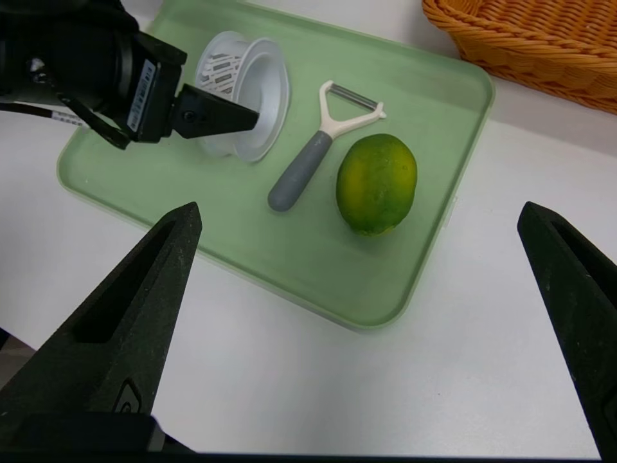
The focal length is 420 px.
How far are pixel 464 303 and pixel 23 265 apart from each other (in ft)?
1.371

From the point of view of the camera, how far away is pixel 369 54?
16.69 inches

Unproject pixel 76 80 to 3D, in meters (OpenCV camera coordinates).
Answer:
(-0.126, -0.082, 0.230)

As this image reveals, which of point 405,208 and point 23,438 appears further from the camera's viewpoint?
point 405,208

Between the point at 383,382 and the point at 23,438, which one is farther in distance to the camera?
the point at 383,382

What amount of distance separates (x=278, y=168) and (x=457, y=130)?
170 mm

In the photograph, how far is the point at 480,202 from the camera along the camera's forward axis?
14.04 inches

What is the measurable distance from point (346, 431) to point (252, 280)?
143 millimetres

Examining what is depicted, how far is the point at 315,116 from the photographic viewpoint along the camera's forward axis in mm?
412

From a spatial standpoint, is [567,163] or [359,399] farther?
[567,163]

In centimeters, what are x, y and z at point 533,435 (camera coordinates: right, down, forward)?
(16.4, 14.8, 29.4)

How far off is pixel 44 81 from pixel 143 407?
205mm

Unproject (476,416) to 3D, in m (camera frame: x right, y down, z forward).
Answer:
(0.126, 0.138, 0.305)

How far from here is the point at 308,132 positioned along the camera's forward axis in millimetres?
407

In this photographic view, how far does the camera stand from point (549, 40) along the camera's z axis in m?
0.297

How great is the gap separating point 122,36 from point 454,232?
0.279m

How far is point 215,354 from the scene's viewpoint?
35.6 centimetres

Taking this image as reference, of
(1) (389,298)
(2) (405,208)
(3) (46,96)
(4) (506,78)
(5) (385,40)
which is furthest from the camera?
(5) (385,40)

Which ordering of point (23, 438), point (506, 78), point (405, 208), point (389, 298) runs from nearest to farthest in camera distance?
point (23, 438)
point (405, 208)
point (389, 298)
point (506, 78)

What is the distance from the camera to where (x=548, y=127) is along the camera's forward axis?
0.368m

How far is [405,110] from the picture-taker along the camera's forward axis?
1.297ft

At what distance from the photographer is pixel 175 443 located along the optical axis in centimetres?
33.9

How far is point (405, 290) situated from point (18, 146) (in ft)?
1.457
